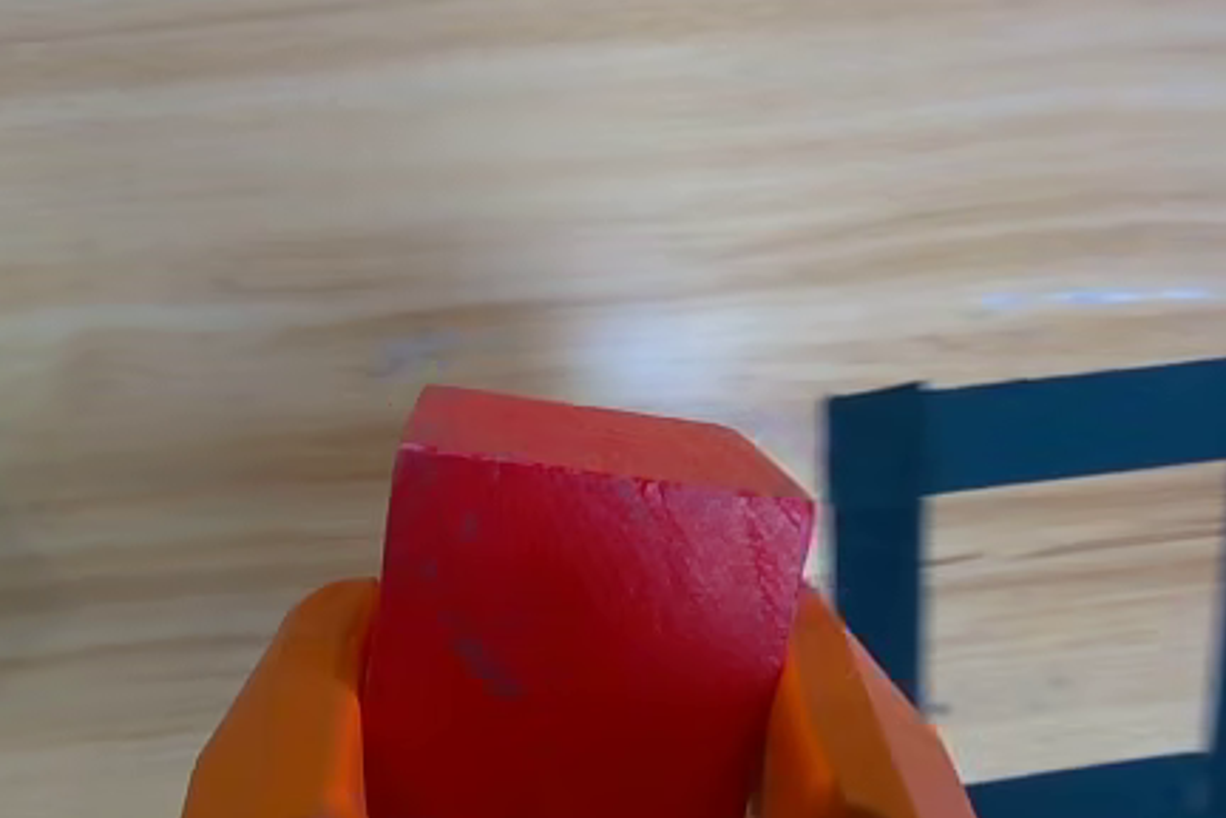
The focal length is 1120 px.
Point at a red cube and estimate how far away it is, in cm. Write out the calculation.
Pixel: (591, 569)
Opposite edges: (382, 601), (781, 655)
Size in pixels = sqrt((781 - 382)^2 + (655 - 601)^2) = 403 px
Physical size ≈ 3.9 cm
Distance from the camera = focal length * physical size / size in pixels = 1120 * 3.9 / 403 = 10.8 cm
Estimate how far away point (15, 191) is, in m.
0.185
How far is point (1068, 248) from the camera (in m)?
0.202
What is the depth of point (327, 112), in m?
0.186
